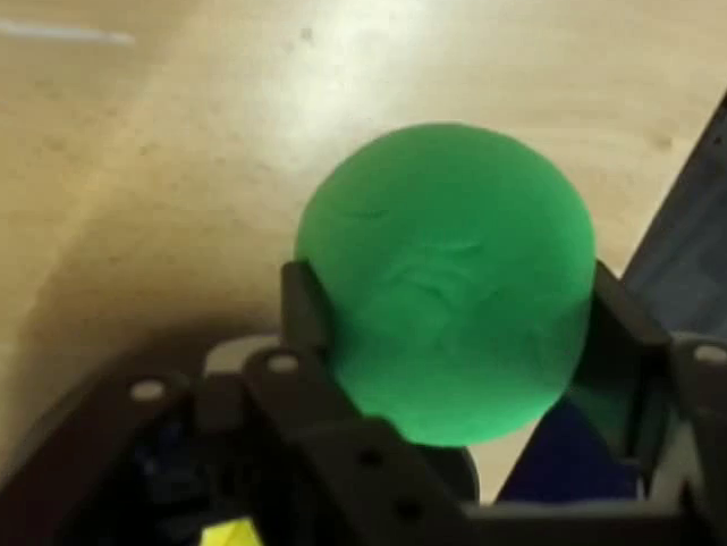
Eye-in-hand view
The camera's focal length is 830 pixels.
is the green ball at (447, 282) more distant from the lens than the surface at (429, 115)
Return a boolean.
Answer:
false
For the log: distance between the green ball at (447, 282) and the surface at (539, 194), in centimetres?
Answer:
2.4 cm
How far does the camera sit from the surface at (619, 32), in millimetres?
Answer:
273 mm
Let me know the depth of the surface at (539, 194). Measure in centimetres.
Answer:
15.0 cm
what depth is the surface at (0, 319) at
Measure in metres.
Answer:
0.233 m
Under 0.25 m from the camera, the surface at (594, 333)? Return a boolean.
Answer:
true
